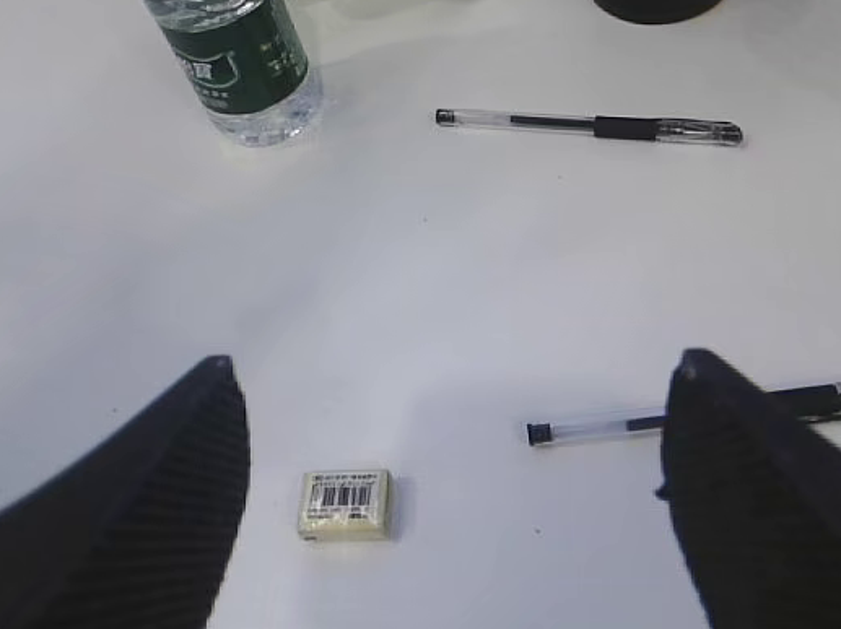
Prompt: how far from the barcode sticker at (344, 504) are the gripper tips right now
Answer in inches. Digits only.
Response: 7.4

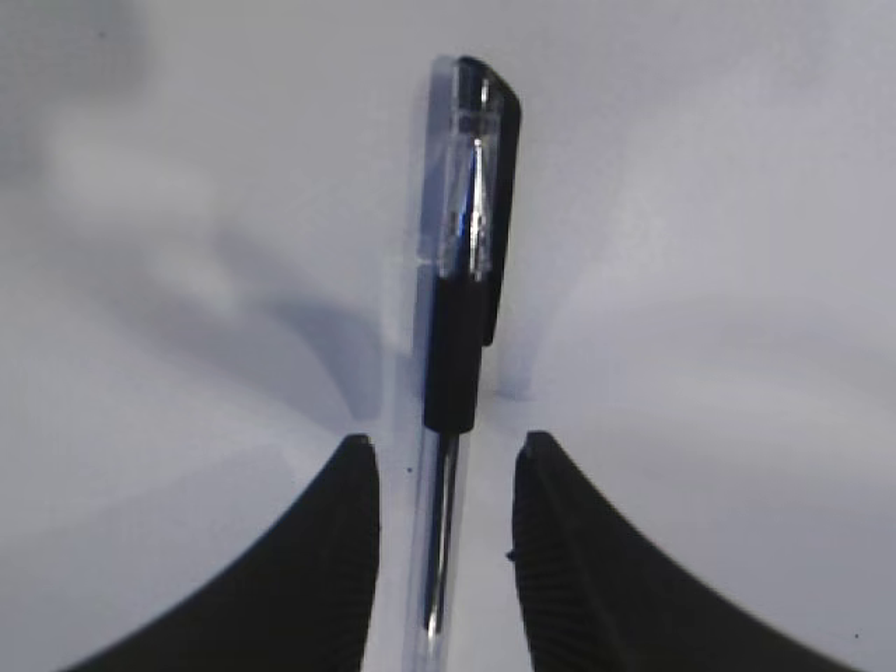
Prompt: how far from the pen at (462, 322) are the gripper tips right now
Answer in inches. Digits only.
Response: 0.9

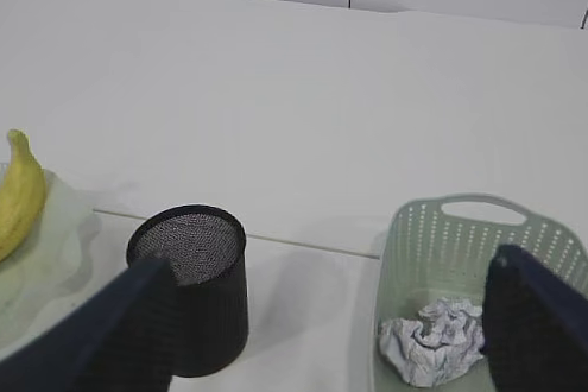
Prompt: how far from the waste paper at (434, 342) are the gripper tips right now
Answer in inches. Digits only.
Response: 13.3

